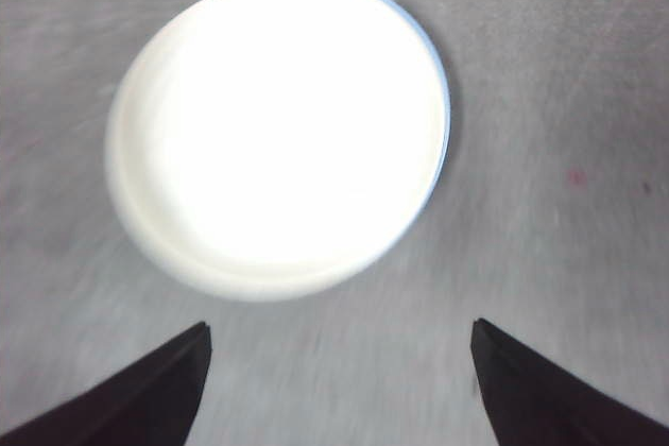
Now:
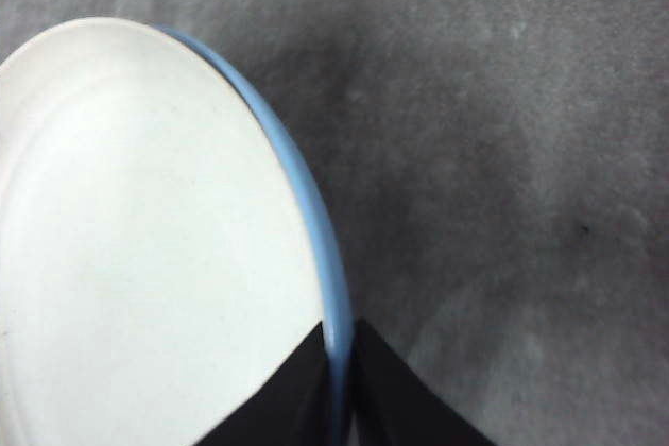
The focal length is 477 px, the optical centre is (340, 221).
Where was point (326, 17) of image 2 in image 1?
out of view
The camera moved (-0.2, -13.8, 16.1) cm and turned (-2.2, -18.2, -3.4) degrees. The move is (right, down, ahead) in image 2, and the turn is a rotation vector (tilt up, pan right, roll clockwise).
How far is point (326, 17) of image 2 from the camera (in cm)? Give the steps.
Same point in image 1: out of view, so can't triangulate
Depth by eye ~ 23.7 cm
